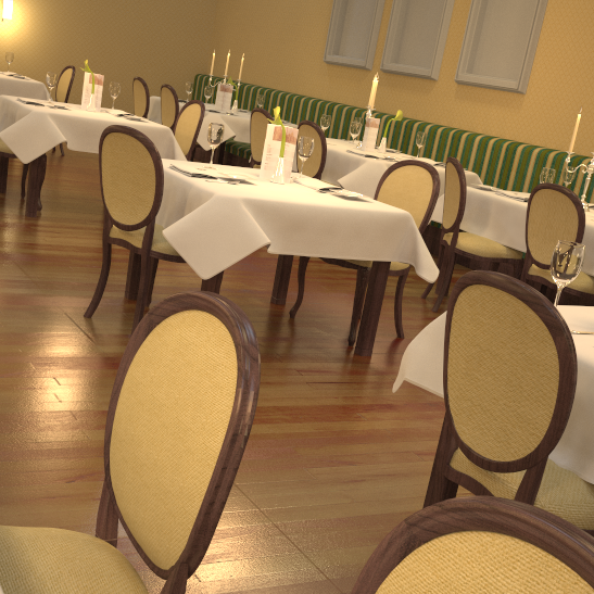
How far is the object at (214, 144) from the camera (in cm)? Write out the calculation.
Edges: (214, 122), (212, 164)
True size ~ 22.0 cm
Size in the image = sqrt((214 - 212)**2 + (164 - 122)**2) = 42 px
Focal length ~ 960 px
Distance from the camera = focal length * true size / size in the image = 960 * 22.0 / 42 = 502.9 cm
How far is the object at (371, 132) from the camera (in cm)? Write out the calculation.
Edges: (373, 117), (367, 152)
True size ~ 30.0 cm
Size in the image = sqrt((373 - 367)**2 + (152 - 117)**2) = 36 px
Distance from the camera = focal length * true size / size in the image = 960 * 30.0 / 36 = 800.0 cm
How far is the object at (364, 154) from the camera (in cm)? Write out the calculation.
Edges: (347, 149), (379, 157)
True size ~ 26.6 cm
Size in the image = sqrt((379 - 347)**2 + (157 - 149)**2) = 33 px
Distance from the camera = focal length * true size / size in the image = 960 * 26.6 / 33 = 773.8 cm
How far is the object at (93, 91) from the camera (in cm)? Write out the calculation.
Edges: (94, 73), (89, 110)
True size ~ 28.5 cm
Size in the image = sqrt((94 - 89)**2 + (110 - 73)**2) = 37 px
Distance from the camera = focal length * true size / size in the image = 960 * 28.5 / 37 = 739.5 cm
